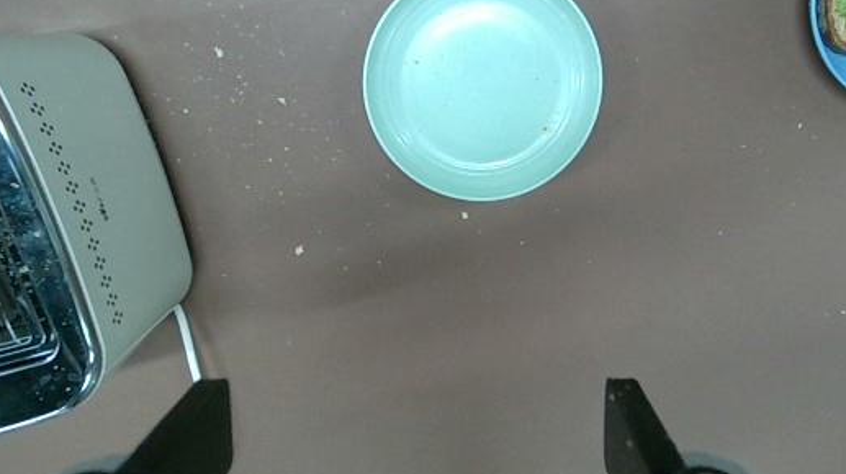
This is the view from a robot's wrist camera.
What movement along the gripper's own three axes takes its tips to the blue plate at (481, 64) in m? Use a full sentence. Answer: The three-part move needed to put the fingertips on the blue plate at (481, 64) is 0.028 m to the right, 0.104 m up and 0.385 m forward.
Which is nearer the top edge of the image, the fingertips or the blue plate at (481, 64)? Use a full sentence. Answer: The blue plate at (481, 64) is closer to the top edge than the fingertips.
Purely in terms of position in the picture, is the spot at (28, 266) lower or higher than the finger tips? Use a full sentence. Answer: The spot at (28, 266) is higher in the picture.
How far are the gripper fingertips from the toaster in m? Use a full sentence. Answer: The Euclidean distance from the gripper fingertips to the toaster is 0.315 m.
